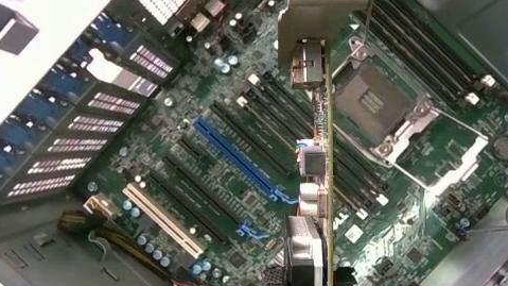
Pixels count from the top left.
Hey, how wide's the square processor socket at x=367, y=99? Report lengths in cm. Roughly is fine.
I'd put it at 6 cm.
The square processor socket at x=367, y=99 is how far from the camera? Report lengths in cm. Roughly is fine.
36 cm or so.
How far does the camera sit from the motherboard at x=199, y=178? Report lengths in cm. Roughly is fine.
Looks like 37 cm.
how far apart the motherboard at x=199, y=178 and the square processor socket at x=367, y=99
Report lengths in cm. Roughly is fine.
16 cm
